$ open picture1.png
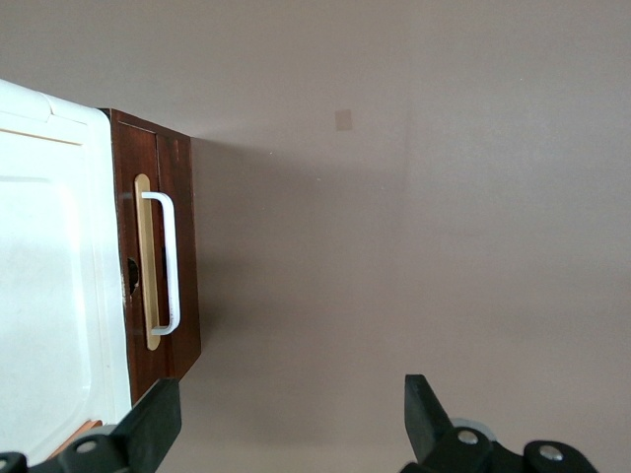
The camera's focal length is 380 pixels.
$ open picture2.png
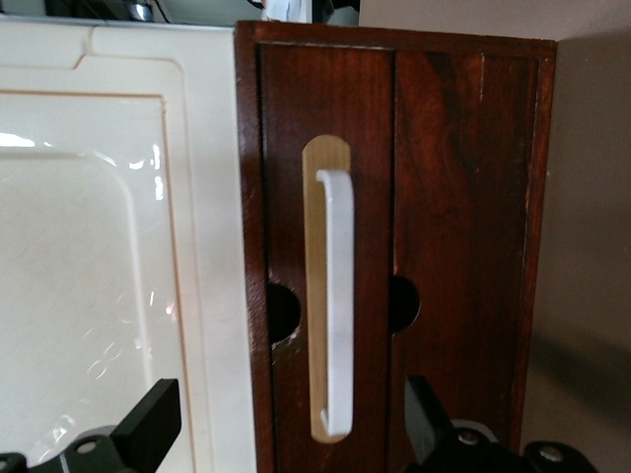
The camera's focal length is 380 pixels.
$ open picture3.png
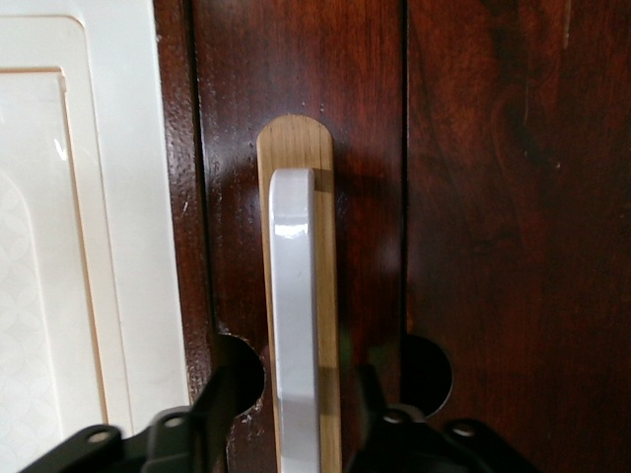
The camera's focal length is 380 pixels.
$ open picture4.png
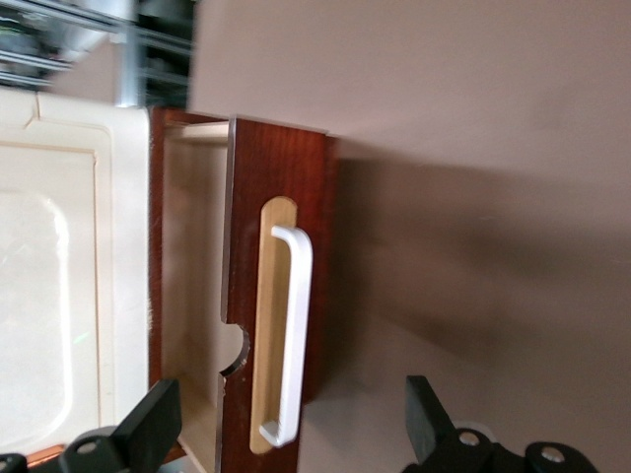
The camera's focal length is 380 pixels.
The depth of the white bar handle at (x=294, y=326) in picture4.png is 0.258 m.
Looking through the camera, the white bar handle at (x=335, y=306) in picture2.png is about 0.213 m away.
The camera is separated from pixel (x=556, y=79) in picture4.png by 0.249 m.
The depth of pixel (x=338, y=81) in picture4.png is 0.410 m.
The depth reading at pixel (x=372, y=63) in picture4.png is 0.372 m.
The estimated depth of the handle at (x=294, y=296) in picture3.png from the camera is 0.124 m.
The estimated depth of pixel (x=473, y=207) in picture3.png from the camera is 0.144 m.
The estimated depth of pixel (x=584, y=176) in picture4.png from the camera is 0.241 m.
